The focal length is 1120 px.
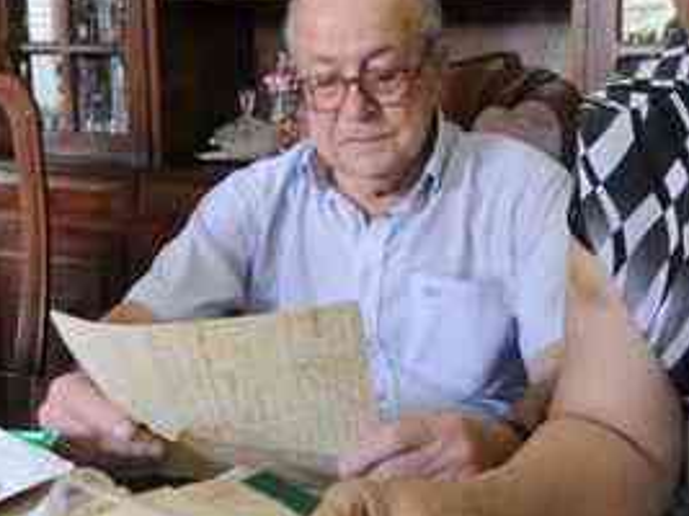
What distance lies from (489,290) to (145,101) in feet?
4.93

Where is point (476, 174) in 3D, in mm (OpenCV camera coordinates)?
(171, -108, 1436)

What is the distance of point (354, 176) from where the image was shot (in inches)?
56.0

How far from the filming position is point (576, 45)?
7.07 feet

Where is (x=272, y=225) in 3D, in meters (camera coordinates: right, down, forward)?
(-0.10, -0.04, 1.54)

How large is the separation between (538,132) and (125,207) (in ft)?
4.56

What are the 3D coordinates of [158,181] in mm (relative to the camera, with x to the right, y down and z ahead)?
(-425, -177, 2632)

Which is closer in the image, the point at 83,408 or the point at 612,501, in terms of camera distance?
the point at 612,501

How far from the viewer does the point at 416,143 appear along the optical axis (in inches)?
55.2

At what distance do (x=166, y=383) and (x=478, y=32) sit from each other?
196cm

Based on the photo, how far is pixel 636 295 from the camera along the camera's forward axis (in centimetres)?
83

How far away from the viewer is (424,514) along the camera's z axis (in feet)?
2.11

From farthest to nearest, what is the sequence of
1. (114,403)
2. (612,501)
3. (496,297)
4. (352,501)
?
(496,297) > (114,403) > (612,501) > (352,501)

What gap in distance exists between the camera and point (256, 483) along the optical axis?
755mm

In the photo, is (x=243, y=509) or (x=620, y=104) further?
(x=620, y=104)

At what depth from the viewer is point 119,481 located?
0.90 m

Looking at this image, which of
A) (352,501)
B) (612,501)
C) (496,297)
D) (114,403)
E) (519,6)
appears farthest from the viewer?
(519,6)

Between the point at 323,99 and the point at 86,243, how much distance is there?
4.90ft

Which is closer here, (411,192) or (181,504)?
(181,504)

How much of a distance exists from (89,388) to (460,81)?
0.84m

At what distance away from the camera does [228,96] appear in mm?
2929

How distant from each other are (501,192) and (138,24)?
150 cm

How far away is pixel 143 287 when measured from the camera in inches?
58.7
